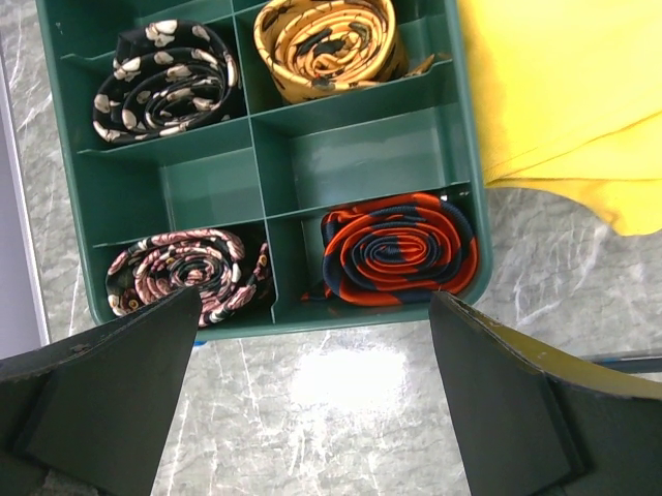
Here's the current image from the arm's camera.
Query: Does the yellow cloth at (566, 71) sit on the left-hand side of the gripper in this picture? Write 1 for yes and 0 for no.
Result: 0
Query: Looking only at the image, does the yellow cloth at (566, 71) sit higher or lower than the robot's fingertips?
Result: higher
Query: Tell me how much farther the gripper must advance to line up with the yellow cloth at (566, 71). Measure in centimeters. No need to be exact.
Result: approximately 13 cm
